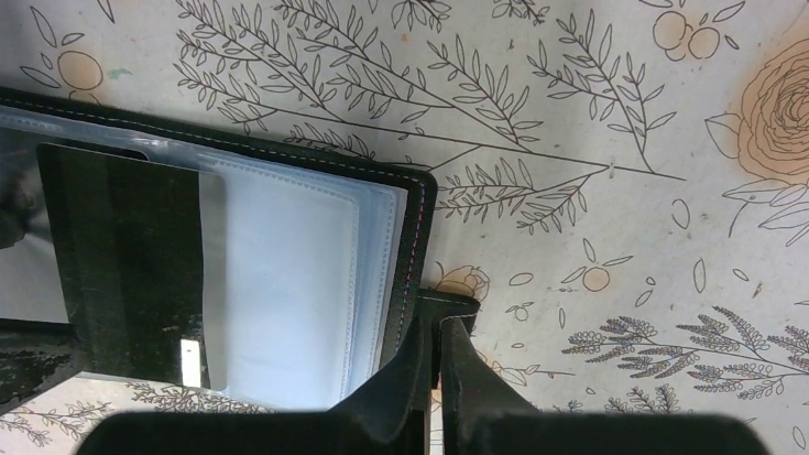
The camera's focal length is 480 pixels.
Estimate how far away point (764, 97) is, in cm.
13.5
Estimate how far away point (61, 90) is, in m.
0.14
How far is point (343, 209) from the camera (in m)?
0.15
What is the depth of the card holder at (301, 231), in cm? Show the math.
Real size ~ 13.0 cm
Edges: (24, 226), (413, 305)
Size in pixels = sqrt((413 - 24)**2 + (305 - 226)**2) = 397 px
Distance = focal length * real size / size in pixels = 480 * 13.0 / 397 = 15.7 cm
